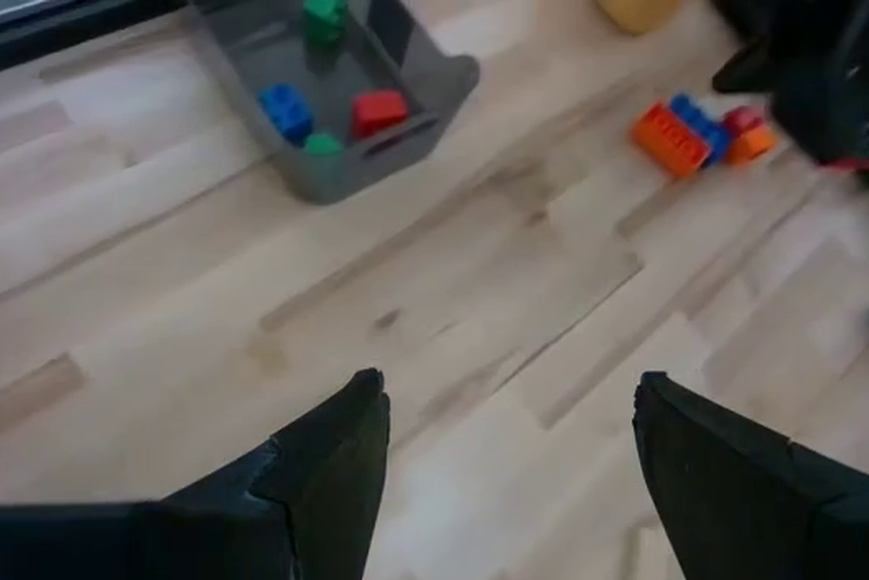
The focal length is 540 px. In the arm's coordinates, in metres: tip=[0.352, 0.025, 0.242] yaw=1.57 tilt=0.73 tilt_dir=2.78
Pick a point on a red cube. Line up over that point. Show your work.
Red cube: at (379, 109)
Where the gripper would land: (364, 453)
Gap right in the image ≈ -0.008 m, after correcting for the viewing angle (in raw pixels, the point is right of the landing spot)
Gap up in the image ≈ 0.227 m
Image right, in the arm's axes = (cos(yaw), sin(yaw)) = (cos(1.57), sin(1.57)) = (0.001, 1.000)
Image up, in the arm's axes = (-sin(yaw), cos(yaw)) = (-1.000, 0.001)
Move = gap right × image right + gap up × image up = -0.008 × (0.001, 1.000) + 0.227 × (-1.000, 0.001) = (-0.227, -0.008) m
Target = tip + move = (0.352, 0.025) + (-0.227, -0.008) = (0.125, 0.017) m
Length of the move = √((-0.227)² + (-0.008)²) = 0.227 m
Lined up before the move (within 0.02 m)? 0.227 ≥ 0.02, so no
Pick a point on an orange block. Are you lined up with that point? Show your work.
Orange block: at (660, 132)
Where the gripper would land: (364, 453)
Gap right in the image ≈ 0.232 m
Gap up in the image ≈ 0.265 m
Image right, in the arm's axes = (cos(yaw), sin(yaw)) = (cos(1.57), sin(1.57)) = (0.001, 1.000)
Image up, in the arm's axes = (-sin(yaw), cos(yaw)) = (-1.000, 0.001)
Move = gap right × image right + gap up × image up = 0.232 × (0.001, 1.000) + 0.265 × (-1.000, 0.001) = (-0.265, 0.232) m
Target = tip + move = (0.352, 0.025) + (-0.265, 0.232) = (0.087, 0.257) m
Length of the move = √((-0.265)² + 0.232²) = 0.352 m
Lined up (within 0.02 m)? 0.352 ≥ 0.02, so no
